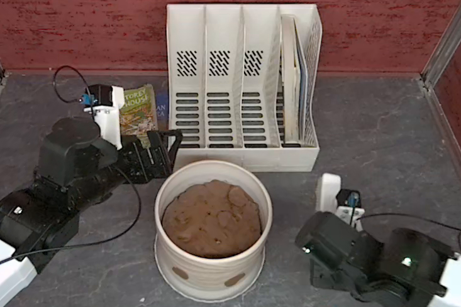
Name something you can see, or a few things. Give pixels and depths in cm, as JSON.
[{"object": "books in organizer", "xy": [294, 73], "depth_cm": 91.8}]
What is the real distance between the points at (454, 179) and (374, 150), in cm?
18.2
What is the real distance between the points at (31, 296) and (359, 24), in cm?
96.4
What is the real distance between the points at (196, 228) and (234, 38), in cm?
45.1
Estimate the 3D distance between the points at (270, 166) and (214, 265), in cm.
35.7
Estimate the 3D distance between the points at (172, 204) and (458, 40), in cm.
84.2
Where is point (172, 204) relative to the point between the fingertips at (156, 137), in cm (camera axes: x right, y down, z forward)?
1.8, 13.8, 15.6
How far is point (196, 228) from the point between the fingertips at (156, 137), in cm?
21.1
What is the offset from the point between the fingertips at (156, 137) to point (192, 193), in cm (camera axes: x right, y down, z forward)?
5.5, 11.9, 17.0
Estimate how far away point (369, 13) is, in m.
1.119
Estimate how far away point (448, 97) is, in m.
1.212
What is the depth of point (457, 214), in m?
0.984
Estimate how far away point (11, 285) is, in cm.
47.6
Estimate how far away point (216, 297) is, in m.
0.845
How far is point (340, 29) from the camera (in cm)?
115.8
